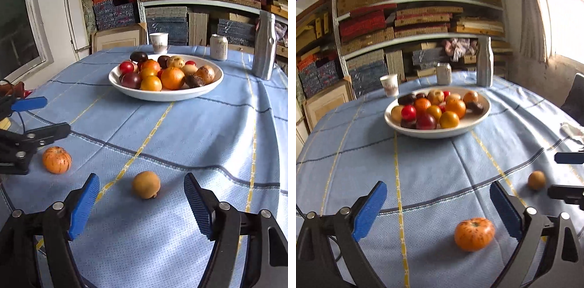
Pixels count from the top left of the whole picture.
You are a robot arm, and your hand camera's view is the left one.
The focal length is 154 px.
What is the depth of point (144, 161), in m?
0.19
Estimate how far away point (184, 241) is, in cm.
11.1
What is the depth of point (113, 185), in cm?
16.6
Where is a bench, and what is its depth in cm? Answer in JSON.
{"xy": [191, 141], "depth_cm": 20.3}
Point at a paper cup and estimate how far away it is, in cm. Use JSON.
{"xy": [158, 42], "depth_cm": 50.4}
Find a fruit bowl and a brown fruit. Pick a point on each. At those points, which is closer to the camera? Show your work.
Fruit bowl: at (166, 94), depth ≈ 23.2 cm
Brown fruit: at (146, 184), depth ≈ 14.1 cm
Compare the depths: 14.1 < 23.2
Answer: brown fruit
